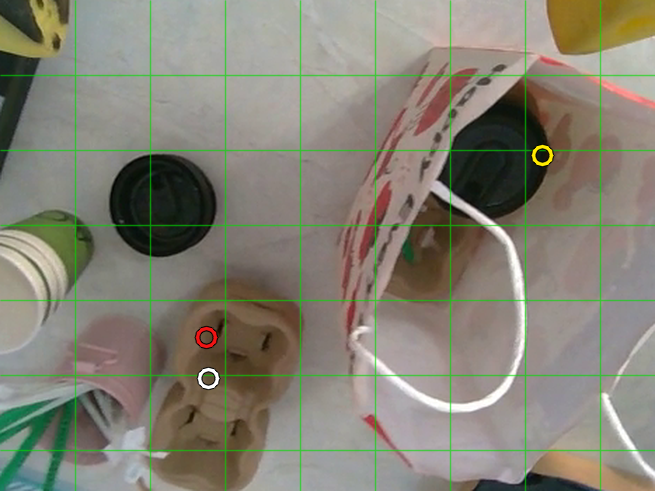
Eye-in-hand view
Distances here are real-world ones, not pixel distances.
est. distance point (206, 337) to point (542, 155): 32 cm
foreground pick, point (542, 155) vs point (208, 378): point (542, 155)
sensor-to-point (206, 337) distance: 50 cm
